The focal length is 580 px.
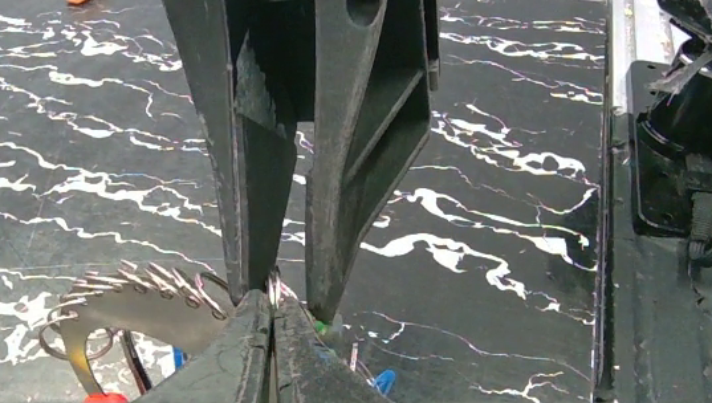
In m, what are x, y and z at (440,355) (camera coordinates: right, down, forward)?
(0.040, 0.075, 0.282)

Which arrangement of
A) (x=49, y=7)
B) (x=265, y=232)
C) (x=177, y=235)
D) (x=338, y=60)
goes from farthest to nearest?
(x=49, y=7), (x=177, y=235), (x=265, y=232), (x=338, y=60)

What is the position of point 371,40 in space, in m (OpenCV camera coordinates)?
(0.003, -0.038, 0.140)

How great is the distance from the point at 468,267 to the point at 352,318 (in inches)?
2.97

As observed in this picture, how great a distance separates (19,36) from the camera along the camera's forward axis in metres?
0.502

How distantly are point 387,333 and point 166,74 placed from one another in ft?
0.976

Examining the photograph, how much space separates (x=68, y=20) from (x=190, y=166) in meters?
0.268

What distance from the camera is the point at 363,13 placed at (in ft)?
0.461

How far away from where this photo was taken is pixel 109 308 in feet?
0.531

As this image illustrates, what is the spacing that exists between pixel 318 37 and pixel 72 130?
326 mm

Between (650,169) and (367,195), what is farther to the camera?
(650,169)

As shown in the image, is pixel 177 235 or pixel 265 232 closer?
pixel 265 232

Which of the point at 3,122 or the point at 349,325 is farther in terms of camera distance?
the point at 3,122

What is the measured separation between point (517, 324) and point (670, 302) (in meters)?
0.087

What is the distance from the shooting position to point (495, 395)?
268 millimetres

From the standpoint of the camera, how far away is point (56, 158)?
37.4cm

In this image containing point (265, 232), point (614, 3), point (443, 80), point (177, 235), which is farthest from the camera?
point (614, 3)

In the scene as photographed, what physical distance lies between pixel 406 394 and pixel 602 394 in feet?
0.301

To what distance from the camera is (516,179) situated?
1.267 feet

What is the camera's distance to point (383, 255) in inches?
12.92

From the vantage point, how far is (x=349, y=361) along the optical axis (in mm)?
275

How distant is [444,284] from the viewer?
0.316 m

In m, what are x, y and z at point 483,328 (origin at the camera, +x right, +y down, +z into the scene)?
(0.063, 0.064, 0.296)
